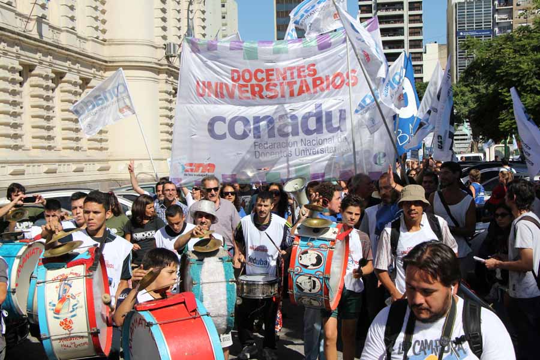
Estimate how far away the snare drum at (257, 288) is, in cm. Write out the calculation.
Opposite edges: (236, 286), (278, 286)
True size: about 38.5 cm
Apparent size = 278 - 236 = 42 px
Focal length: about 630 px
Distance = focal length * true size / apparent size = 630 * 38.5 / 42 = 577.5 cm
